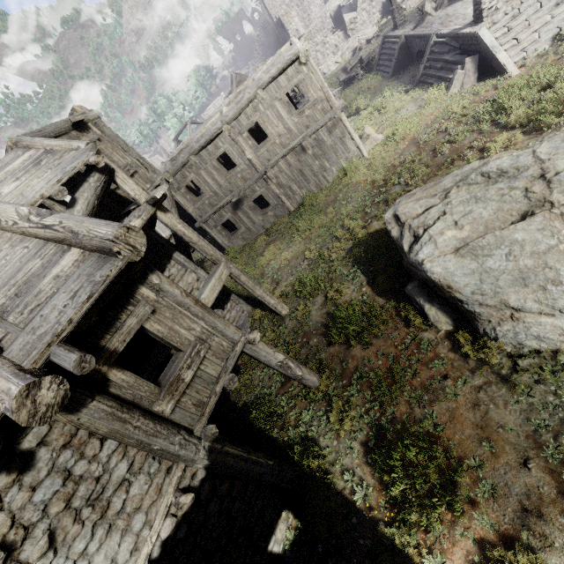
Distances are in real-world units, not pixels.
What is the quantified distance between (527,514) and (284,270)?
9.92 metres

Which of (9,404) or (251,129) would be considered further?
(251,129)

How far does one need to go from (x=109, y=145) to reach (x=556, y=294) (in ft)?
39.9

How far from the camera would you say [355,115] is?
18.6 m

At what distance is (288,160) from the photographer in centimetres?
1418

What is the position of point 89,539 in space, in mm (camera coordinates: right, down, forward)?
(-2675, 3581, 3918)

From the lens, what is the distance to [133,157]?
31.6 feet

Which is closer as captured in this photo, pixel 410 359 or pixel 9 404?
pixel 9 404

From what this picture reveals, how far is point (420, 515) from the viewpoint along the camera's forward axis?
16.2 ft

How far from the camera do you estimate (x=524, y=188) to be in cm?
545

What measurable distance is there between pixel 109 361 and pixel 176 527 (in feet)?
9.79

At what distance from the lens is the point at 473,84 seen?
12188 millimetres

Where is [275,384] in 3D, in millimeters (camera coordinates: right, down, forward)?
(-206, 3203, 8797)

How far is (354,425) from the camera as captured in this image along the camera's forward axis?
21.6 feet

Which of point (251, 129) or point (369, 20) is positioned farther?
point (369, 20)

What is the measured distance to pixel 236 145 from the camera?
1377cm

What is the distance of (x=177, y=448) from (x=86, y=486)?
126 centimetres

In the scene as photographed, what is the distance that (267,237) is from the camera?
1534 cm

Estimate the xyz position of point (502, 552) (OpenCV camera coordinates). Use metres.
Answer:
(3.18, 3.90, 4.06)

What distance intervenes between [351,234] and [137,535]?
10.1 m

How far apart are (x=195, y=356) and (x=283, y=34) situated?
2292 inches

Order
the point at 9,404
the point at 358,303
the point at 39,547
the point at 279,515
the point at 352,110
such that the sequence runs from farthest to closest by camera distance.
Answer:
the point at 352,110 > the point at 358,303 > the point at 279,515 > the point at 39,547 > the point at 9,404

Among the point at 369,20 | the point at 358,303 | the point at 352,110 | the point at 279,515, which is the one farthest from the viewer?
the point at 369,20
